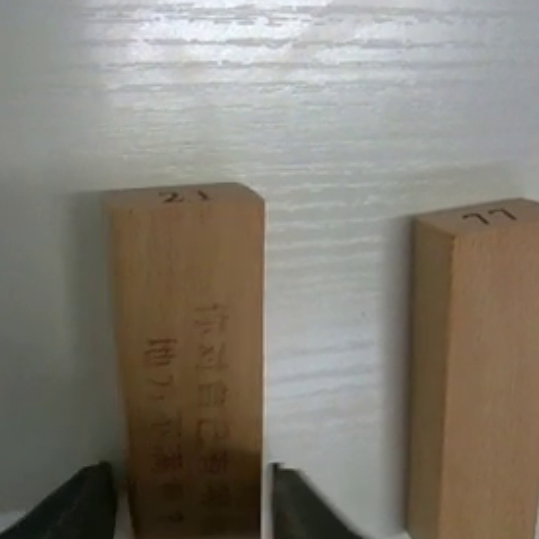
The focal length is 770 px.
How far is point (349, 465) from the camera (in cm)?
16.5
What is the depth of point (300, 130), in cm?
13.2
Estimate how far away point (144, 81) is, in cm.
12.2
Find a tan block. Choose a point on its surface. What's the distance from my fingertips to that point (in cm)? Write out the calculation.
Where the fingertips would meet: pixel (186, 482), depth ≈ 14.9 cm
Tan block: pixel (183, 340), depth ≈ 12.8 cm
Forward = object depth - fingertip depth = 12.8 - 14.9 = -2.1 cm
Right of the fingertips ≈ 0.0 cm
Down from the fingertips ≈ -2.6 cm
Straight-line distance = √(forward² + right² + down²) = √((-2.1)² + 0.0² + (-2.6)²) = 3.3 cm
